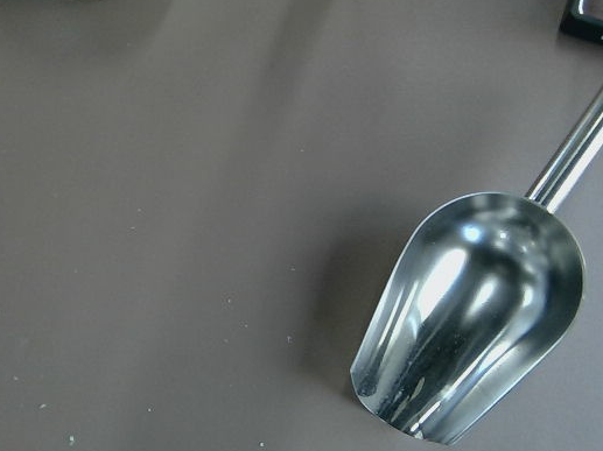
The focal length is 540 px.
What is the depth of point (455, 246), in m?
0.307
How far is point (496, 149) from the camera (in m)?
0.342
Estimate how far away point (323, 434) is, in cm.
31.6
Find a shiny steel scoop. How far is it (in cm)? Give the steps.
Pixel: (472, 312)
Opposite edges: (449, 202), (582, 290)
Apparent size = sqrt((582 - 449)**2 + (290 - 202)**2) = 159 px
True size ~ 8.3 cm
Depth = focal length * true size / apparent size = 540 * 8.3 / 159 = 28.2 cm
